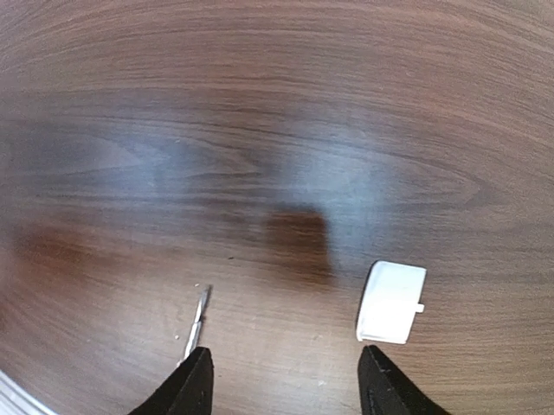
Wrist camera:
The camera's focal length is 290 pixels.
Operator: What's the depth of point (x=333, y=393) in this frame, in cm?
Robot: 16.4cm
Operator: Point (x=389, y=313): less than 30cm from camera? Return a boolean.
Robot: True
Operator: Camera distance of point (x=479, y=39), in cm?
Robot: 15.9cm
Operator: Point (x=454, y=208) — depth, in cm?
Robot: 16.0cm
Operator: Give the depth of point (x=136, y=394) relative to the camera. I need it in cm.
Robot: 18.1cm
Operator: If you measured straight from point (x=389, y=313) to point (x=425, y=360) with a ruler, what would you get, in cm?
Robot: 4.8cm
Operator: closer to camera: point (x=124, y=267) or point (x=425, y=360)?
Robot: Point (x=425, y=360)
